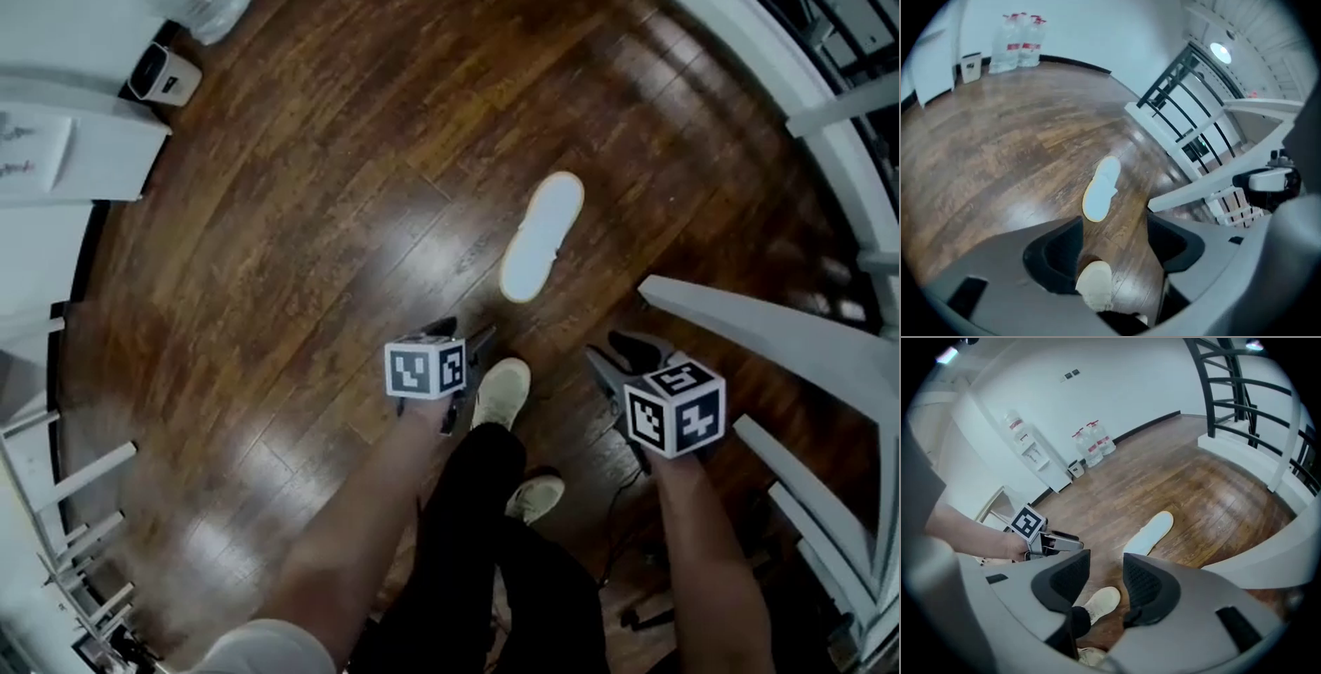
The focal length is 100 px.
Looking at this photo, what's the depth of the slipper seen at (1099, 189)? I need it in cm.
42.1

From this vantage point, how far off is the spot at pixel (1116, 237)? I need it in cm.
36.1

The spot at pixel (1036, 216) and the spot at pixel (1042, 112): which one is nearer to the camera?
spot at pixel (1036, 216)

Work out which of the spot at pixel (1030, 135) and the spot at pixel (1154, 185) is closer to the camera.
spot at pixel (1030, 135)

